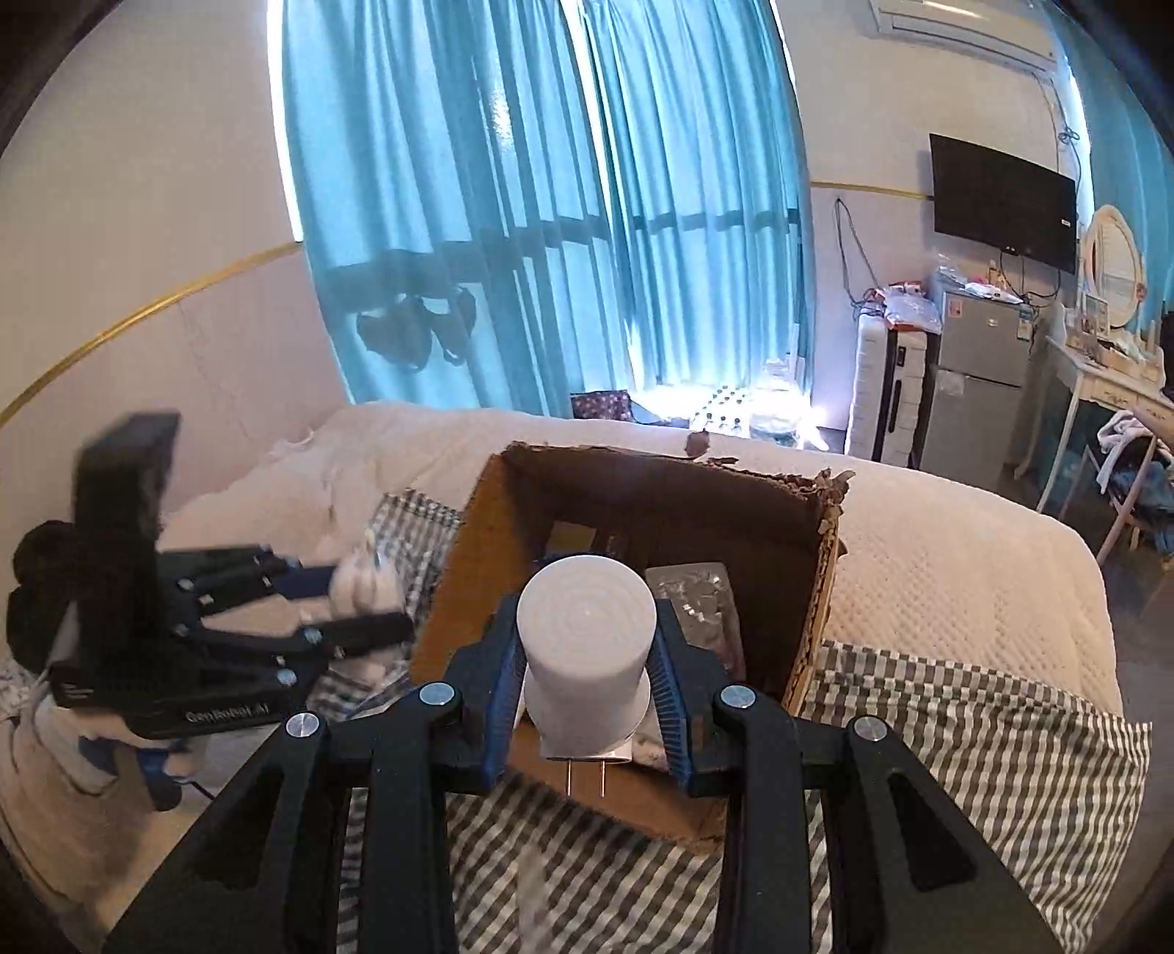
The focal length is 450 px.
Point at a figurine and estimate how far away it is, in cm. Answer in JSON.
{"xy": [360, 580], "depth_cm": 19.1}
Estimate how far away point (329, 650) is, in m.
0.16
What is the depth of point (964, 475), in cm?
129.8
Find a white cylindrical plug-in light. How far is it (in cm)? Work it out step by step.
Location: (585, 653)
Endpoints: (526, 659), (647, 657)
Span in pixels = sqrt((647 - 526)^2 + (659 - 657)^2) = 121 px
Real span ≈ 2.8 cm
Depth = focal length * real span / span in pixels = 450 * 2.8 / 121 = 10.4 cm
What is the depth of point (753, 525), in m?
0.30
